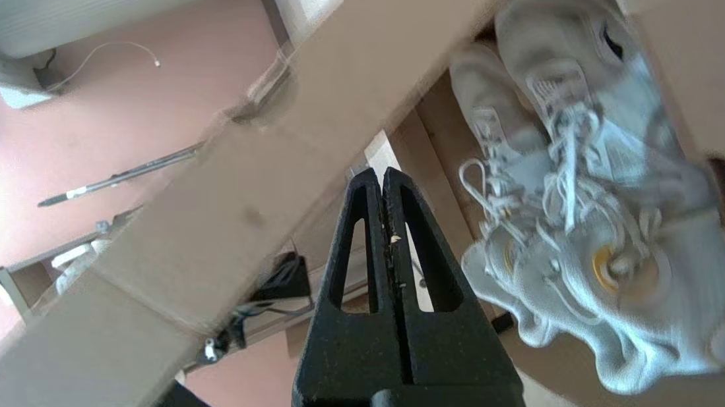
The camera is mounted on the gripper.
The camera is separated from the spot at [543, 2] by 32.7 cm.
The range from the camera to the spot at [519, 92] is 39.5 cm.
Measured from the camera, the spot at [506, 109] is 41.1 cm away.
